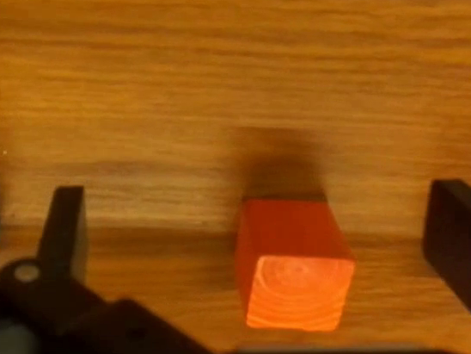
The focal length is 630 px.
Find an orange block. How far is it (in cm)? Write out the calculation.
Location: (295, 261)
Endpoints: (291, 328), (297, 201)
Size in the image = sqrt((297 - 291)**2 + (328 - 201)**2) = 127 px
True size ~ 4.1 cm
Distance from the camera = focal length * true size / size in the image = 630 * 4.1 / 127 = 20.3 cm
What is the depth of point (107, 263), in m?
0.231
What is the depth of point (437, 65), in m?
0.193
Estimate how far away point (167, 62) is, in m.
0.193
